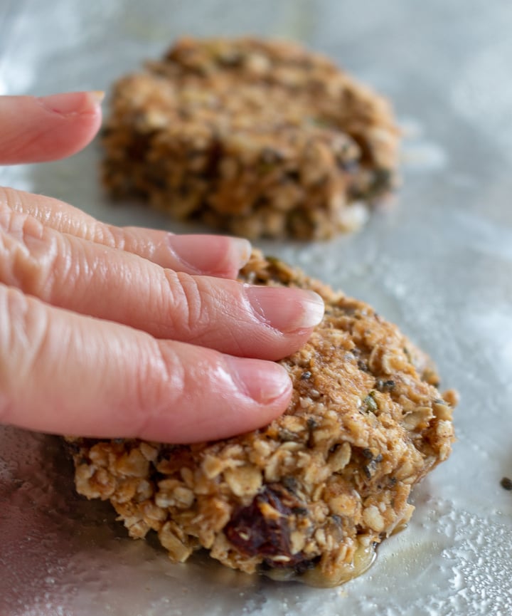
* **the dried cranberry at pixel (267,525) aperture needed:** 1.5cm
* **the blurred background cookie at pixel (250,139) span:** 9.1cm
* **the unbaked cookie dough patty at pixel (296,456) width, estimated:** 7.3cm
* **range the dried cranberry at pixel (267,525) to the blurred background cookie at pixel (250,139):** 15.1cm
